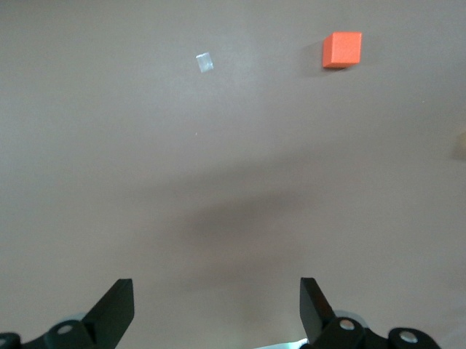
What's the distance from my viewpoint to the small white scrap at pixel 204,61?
About 51 cm
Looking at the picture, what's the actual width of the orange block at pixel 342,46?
About 6 cm
